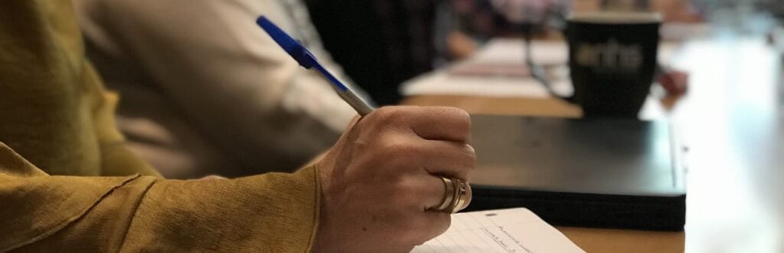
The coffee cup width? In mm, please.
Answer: I'd put it at 96 millimeters.
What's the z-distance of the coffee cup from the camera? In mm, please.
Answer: Its depth is about 1229 millimeters.
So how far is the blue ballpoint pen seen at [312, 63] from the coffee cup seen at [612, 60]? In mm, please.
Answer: About 460 millimeters apart.
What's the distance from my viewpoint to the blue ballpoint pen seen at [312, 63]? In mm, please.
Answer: Roughly 845 millimeters.
